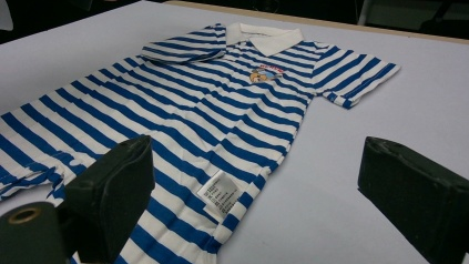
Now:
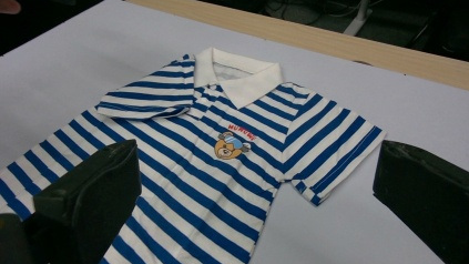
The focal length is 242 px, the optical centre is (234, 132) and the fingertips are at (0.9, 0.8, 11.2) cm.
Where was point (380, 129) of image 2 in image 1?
[395, 64]
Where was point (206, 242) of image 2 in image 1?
[251, 129]
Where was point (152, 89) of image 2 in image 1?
[189, 43]
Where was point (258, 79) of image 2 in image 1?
[283, 37]
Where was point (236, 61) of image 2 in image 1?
[262, 29]
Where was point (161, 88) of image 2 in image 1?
[197, 42]
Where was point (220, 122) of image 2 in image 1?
[252, 63]
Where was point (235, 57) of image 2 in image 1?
[260, 27]
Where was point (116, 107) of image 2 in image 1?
[158, 51]
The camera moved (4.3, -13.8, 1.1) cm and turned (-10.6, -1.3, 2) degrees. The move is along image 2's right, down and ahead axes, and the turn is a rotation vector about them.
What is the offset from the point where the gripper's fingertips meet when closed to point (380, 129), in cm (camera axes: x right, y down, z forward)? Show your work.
In image 1: (395, 64)
Lens distortion: small
With the camera's turn undone = (395, 64) rotated by (10.6, 1.3, -2) degrees = (412, 4)
Shift in y = 4 - 129 = -125 px
Pixels from centre = 4 - 132 = -128 px
Depth = (focal length * move down - pixels from centre * move ahead) / shift = (242 * (-13.8) - (-128) * 1.1) / (-125) = (-3339.6 - (-140.8)) / (-125) = -3198.8 / (-125) = 25.6 cm
Right of the camera ~ 15.7 cm
Down from the camera ~ -0.3 cm
From the fingertips = (right, down, depth) - fingertips = (15.7, -0.3, 25.6) - (0.9, 0.8, 11.2) = (14.8, -1.1, 14.4) cm
Between the fingers? no
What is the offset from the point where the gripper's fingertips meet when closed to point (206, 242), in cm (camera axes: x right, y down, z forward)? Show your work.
In image 1: (251, 129)
Lens distortion: small
With the camera's turn undone = (251, 129) rotated by (10.6, 1.3, -2) degrees = (256, 83)
Shift in y = 83 - 242 = -159 px
Pixels from centre = 83 - 132 = -49 px
Depth = (focal length * move down - pixels from centre * move ahead) / shift = (242 * (-13.8) - (-49) * 1.1) / (-159) = (-3339.6 - (-53.9)) / (-159) = -3285.7 / (-159) = 20.7 cm
Right of the camera = (x - centre x) * depth / focal length = (206 - 234) * 20.7 / 242 = -2.4 cm
Down from the camera = (y - centre y) * depth / focal length = (242 - 132) * 20.7 / 242 = 9.4 cm
From the fingertips = (right, down, depth) - fingertips = (-2.4, 9.4, 20.7) - (0.9, 0.8, 11.2) = (-3.3, 8.6, 9.5) cm
Between the fingers? no
